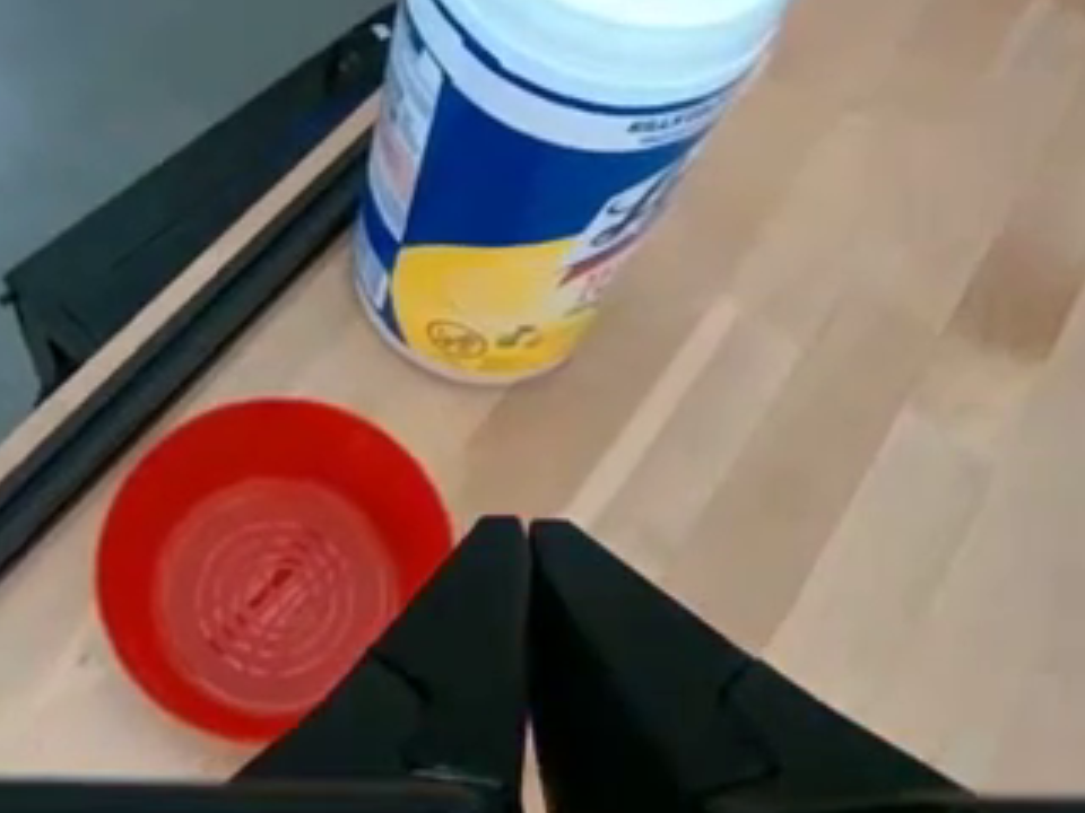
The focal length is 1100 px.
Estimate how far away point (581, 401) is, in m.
0.462
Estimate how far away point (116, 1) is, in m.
1.669
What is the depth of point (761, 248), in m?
0.514
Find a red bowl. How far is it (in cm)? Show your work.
Location: (276, 543)
Endpoints: (140, 683), (369, 424)
Size in pixels = √((369 - 140)² + (683 - 424)²) = 346 px
Real size ≈ 11.9 cm
Distance = focal length × real size / size in pixels = 1100 × 11.9 / 346 = 37.8 cm
